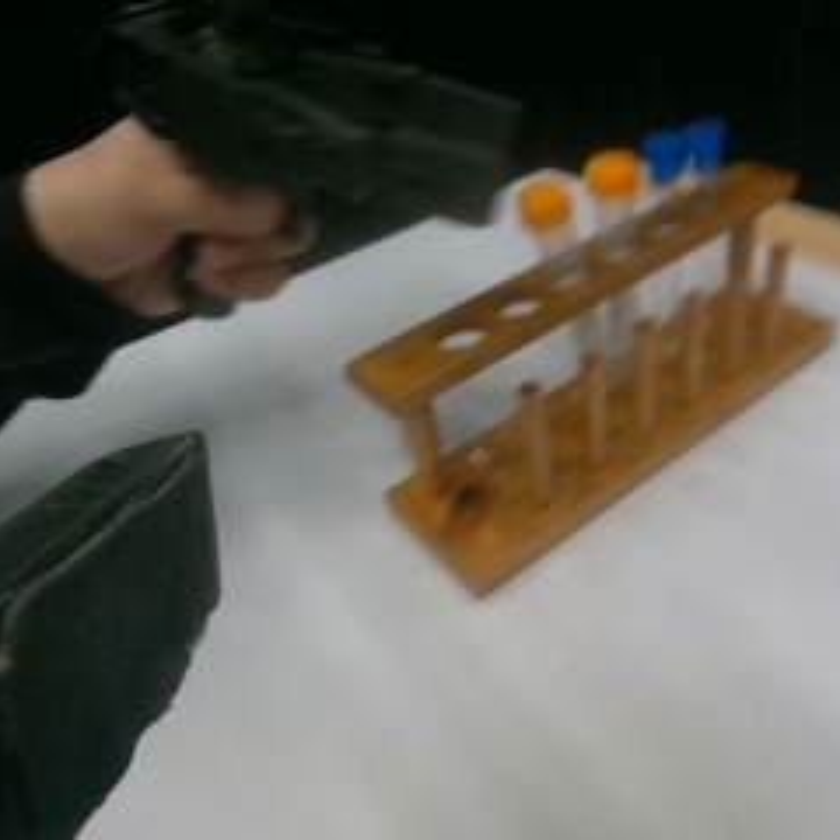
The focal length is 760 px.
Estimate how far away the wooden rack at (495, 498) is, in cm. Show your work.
Actual span ≈ 20.7 cm
Edges: (389, 492), (784, 283)
Span in pixels = sqrt((784 - 389)^2 + (492 - 283)^2) = 447 px
Depth = focal length * actual span / span in pixels = 760 * 20.7 / 447 = 35.2 cm
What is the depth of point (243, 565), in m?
0.332
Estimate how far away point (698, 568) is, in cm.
29.9
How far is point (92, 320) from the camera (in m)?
0.310
